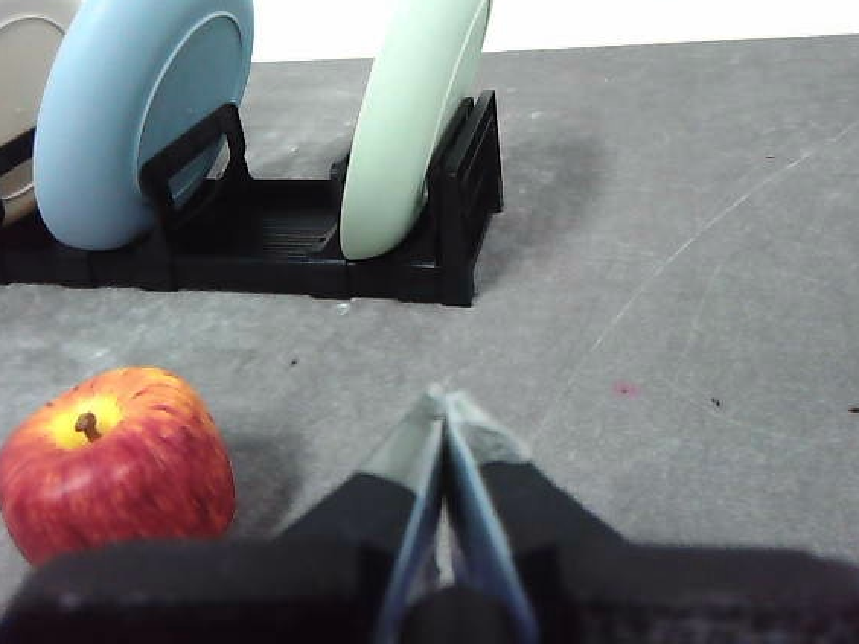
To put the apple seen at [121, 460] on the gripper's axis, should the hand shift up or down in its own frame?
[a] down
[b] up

[a] down

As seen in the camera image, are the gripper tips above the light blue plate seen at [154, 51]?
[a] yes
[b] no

[b] no

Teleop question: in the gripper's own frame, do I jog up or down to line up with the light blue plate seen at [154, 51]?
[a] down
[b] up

[b] up

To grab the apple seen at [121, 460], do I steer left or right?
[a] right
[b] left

[b] left

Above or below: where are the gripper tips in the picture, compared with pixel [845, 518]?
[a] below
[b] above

[b] above

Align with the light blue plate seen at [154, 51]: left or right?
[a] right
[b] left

[b] left

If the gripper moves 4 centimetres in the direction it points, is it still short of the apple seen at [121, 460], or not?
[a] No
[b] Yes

[b] Yes

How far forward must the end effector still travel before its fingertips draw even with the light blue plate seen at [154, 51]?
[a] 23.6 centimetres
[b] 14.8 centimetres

[a] 23.6 centimetres

